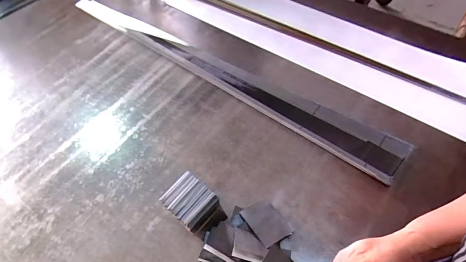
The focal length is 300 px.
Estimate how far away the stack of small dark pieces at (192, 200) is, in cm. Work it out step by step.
Edge pixels: (173, 183), (216, 226)
Real span ≈ 10.3 cm
Span in the image = √((216 − 173)² + (226 − 183)²) = 61 px
Distance from the camera = focal length × real span ÷ span in the image = 300 × 10.3 ÷ 61 = 50.7 cm
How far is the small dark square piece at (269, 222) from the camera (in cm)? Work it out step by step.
Edge pixels: (253, 204), (281, 240)
Real span ≈ 8.0 cm
Span in the image = √((281 − 253)² + (240 − 204)²) = 46 px
Distance from the camera = focal length × real span ÷ span in the image = 300 × 8.0 ÷ 46 = 52.2 cm
